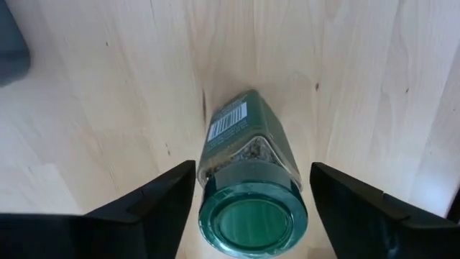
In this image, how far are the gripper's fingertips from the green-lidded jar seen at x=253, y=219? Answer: 2.8 centimetres away.
